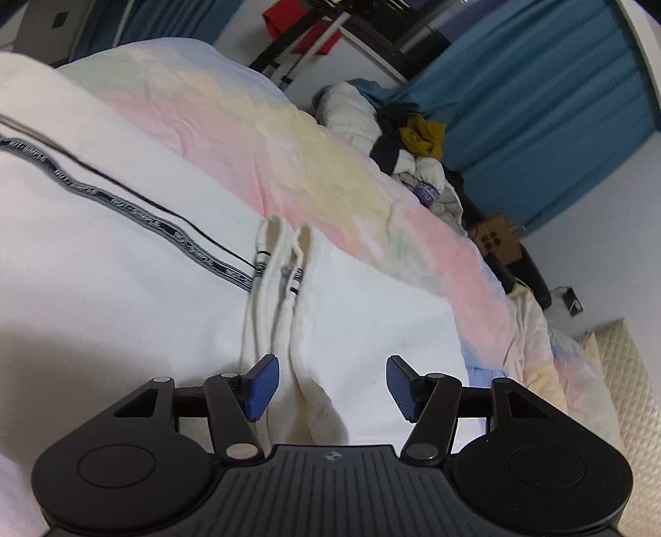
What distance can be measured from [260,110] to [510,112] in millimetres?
1600

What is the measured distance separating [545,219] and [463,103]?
41.54 inches

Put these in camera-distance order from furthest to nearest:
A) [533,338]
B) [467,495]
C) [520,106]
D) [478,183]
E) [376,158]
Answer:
[478,183] > [520,106] > [376,158] > [533,338] > [467,495]

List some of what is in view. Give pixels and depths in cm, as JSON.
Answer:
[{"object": "white garment", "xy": [124, 297], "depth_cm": 14.2}, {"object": "pastel quilt", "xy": [331, 136], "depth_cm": 55.6}]

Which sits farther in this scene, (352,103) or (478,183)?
(478,183)

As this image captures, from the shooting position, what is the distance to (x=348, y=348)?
0.24 meters

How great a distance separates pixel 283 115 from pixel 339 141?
0.488 ft

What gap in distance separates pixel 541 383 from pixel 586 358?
0.36 meters

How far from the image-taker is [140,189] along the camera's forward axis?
7.18 inches

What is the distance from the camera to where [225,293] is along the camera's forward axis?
0.667 feet

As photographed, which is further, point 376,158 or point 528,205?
point 528,205

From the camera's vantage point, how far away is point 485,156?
1.57 metres

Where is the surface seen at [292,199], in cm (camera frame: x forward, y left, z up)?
(37.1, 5.1, 10.4)

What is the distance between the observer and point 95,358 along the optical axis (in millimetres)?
113

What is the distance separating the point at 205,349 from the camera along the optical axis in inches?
6.54

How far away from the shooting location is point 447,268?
0.62 metres

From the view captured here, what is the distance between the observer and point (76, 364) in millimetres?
103

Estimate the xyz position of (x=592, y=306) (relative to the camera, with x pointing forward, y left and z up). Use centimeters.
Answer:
(128.9, -147.6, -13.4)
